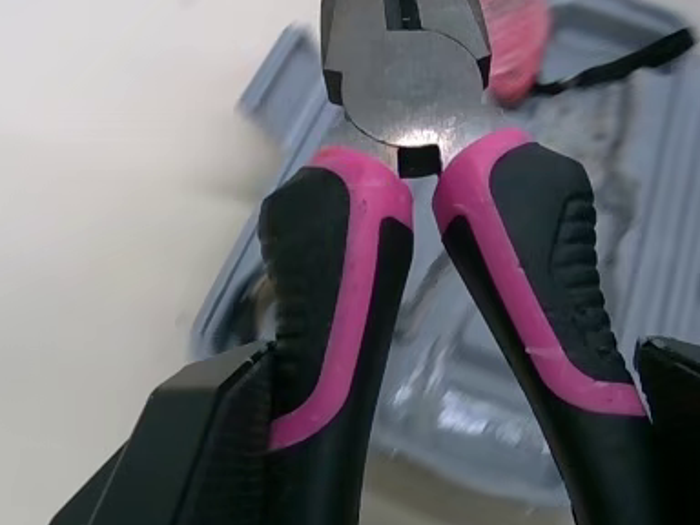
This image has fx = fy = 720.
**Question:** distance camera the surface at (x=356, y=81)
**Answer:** Its depth is about 11.5 cm.

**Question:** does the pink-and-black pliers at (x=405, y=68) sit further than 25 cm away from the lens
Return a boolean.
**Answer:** false

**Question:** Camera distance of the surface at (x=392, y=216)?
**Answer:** 9.5 cm, roughly.

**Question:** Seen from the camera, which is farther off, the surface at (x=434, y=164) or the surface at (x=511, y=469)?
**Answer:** The surface at (x=511, y=469) is deeper.

